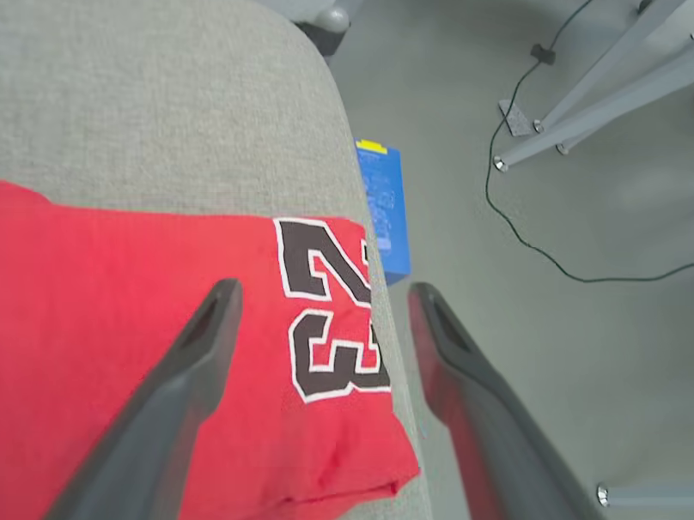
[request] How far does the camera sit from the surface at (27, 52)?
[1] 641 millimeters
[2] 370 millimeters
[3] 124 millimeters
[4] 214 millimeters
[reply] [4] 214 millimeters
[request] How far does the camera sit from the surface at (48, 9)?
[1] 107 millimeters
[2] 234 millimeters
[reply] [2] 234 millimeters
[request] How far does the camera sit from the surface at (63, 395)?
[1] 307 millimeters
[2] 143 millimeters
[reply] [2] 143 millimeters
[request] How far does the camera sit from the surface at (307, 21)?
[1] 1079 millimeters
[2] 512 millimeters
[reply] [2] 512 millimeters
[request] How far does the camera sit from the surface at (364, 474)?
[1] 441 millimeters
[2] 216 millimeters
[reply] [2] 216 millimeters
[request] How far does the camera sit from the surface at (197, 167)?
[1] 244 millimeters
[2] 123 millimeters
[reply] [1] 244 millimeters
